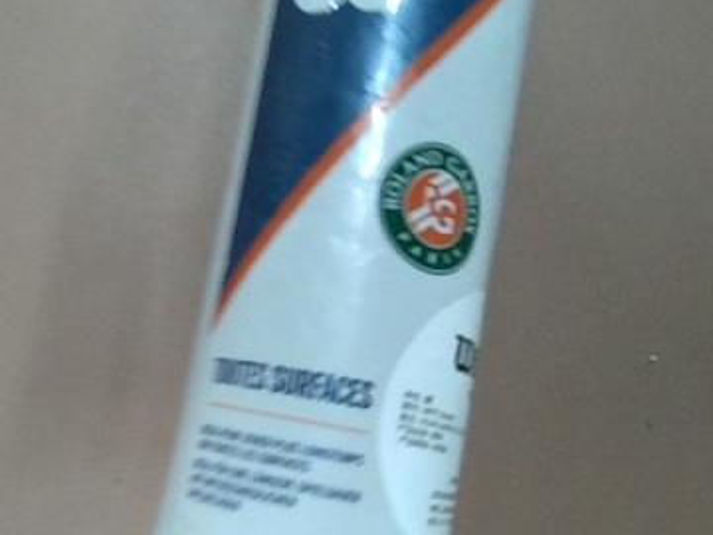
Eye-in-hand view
From where this photo was taken, how far away is the spot at pixel [579, 207]? Roughly is fine. Spell it out.
Answer: Twenty-seven centimetres
Okay, how far behind the spot at pixel [426, 430] does the spot at pixel [109, 419] sit? Roughly is fine. Spell it out.
Answer: Five centimetres
I want to know how far the spot at pixel [353, 438] is from the camera. Roughly is fine. Spell it out.
Answer: Seventeen centimetres
Which one is farther, camera-wise: the spot at pixel [603, 191] or the spot at pixel [410, 38]?
Answer: The spot at pixel [603, 191]
What's the camera's distance to the spot at pixel [401, 98]? Roughly is fine. Spell it out.
Answer: Eighteen centimetres
